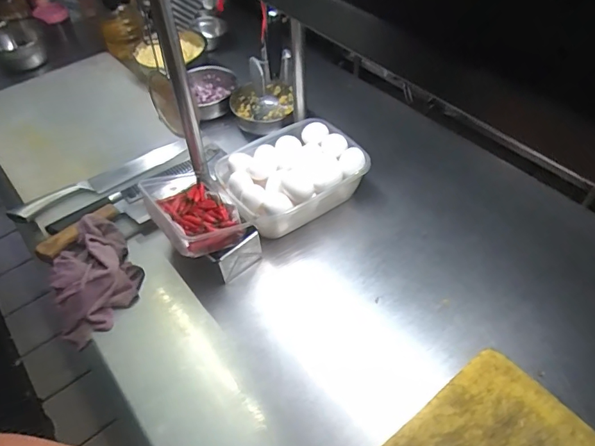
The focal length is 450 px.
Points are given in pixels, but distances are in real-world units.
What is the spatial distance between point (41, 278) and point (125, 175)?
1.158 metres

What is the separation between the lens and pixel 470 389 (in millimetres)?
563

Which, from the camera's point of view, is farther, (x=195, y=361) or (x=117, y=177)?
(x=117, y=177)

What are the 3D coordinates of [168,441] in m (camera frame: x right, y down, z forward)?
(-0.157, 0.266, 0.552)

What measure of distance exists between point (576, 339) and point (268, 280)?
444mm

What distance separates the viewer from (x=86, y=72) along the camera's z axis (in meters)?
1.118

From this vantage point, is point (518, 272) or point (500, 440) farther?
point (518, 272)

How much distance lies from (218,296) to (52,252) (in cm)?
26.9

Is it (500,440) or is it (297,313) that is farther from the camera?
(297,313)

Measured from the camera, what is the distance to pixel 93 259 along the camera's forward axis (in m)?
0.684

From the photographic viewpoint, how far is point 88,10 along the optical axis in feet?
4.046

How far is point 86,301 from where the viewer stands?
0.658 metres

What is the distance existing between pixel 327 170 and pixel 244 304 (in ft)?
0.823

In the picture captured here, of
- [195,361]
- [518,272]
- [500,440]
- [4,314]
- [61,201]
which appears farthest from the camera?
[4,314]

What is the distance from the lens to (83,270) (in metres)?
0.670

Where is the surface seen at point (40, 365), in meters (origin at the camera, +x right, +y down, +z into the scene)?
(-0.888, 0.494, 1.568)

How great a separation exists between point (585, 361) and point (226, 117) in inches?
29.60

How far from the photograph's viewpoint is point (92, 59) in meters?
1.121

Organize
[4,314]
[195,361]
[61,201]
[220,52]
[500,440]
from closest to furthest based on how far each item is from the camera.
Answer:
1. [500,440]
2. [195,361]
3. [61,201]
4. [220,52]
5. [4,314]

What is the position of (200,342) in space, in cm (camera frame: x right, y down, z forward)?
(-13.6, 16.7, 63.4)

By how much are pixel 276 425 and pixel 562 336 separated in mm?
412

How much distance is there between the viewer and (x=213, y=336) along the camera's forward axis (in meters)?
0.642

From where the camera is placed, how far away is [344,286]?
690mm
